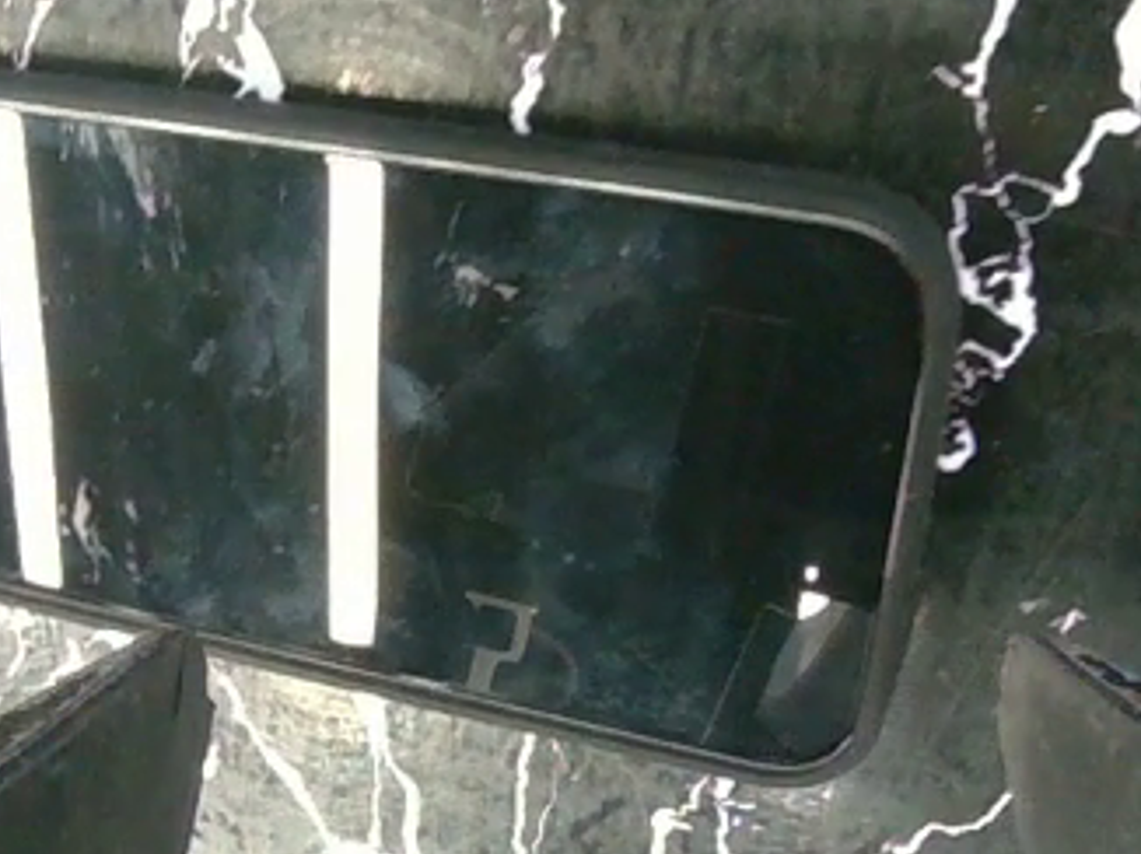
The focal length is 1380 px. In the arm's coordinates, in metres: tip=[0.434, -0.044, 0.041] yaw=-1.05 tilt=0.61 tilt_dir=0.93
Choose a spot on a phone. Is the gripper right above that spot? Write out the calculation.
Phone: at (526, 435)
Spot straight below the gripper: (646, 584)
Error right in the picture ~ -0.016 m
Error up in the picture ~ 0.017 m
Picture right, in the arm's axes = (cos(yaw), sin(yaw)) = (cos(-1.05), sin(-1.05)) = (0.498, -0.867)
Picture up, in the arm's axes = (-sin(yaw), cos(yaw)) = (0.867, 0.498)
Move = error right * picture right + error up * picture up = -0.016 * (0.498, -0.867) + 0.017 * (0.867, 0.498) = (0.007, 0.022) m
Goal = tip + move = (0.434, -0.044) + (0.007, 0.022) = (0.441, -0.022) m
Length of the move = sqrt(0.007**2 + 0.022**2) = 0.023 m
Lined up (within 0.02 m)? 0.023 >= 0.02, so no
